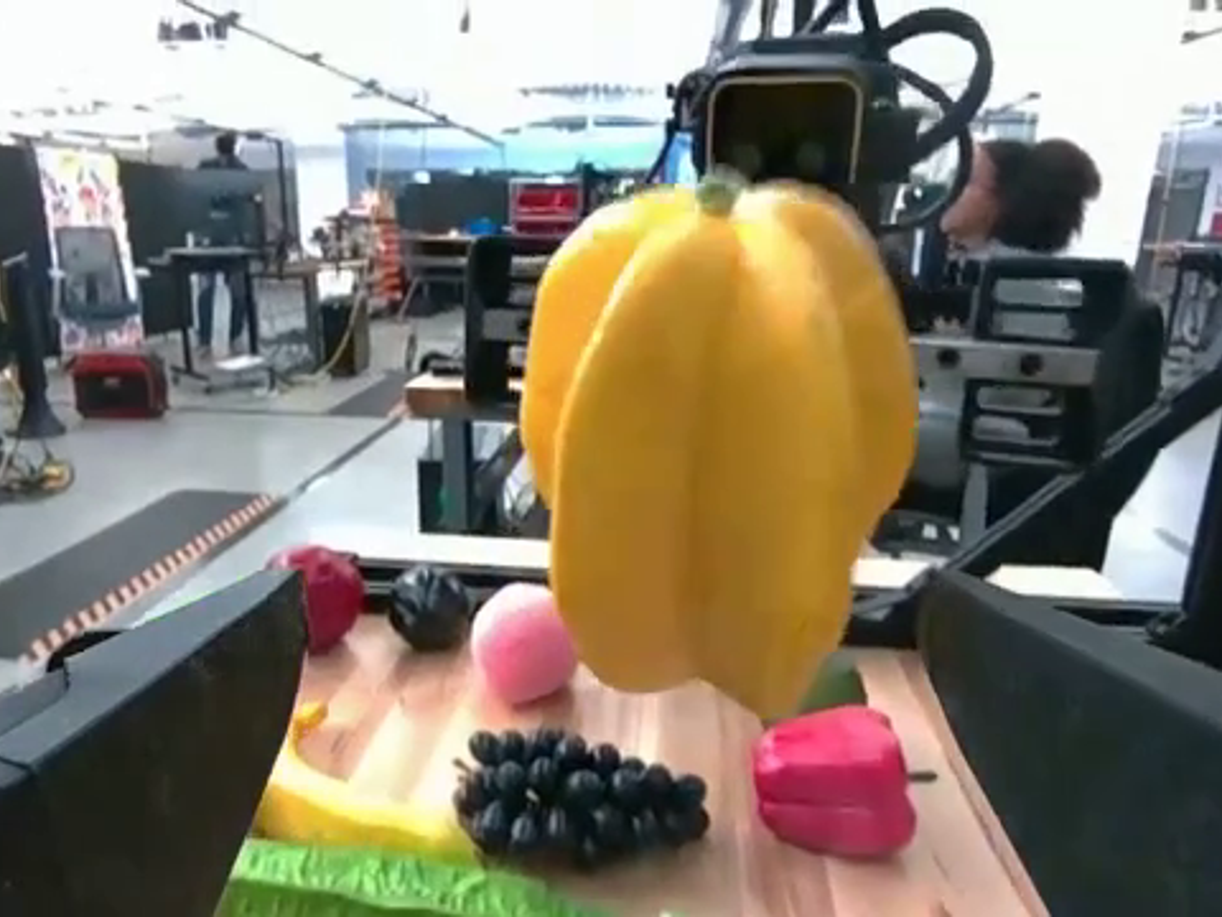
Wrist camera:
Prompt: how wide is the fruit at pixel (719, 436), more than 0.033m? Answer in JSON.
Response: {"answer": true}

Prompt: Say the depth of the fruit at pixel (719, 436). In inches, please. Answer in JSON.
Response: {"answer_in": 5}

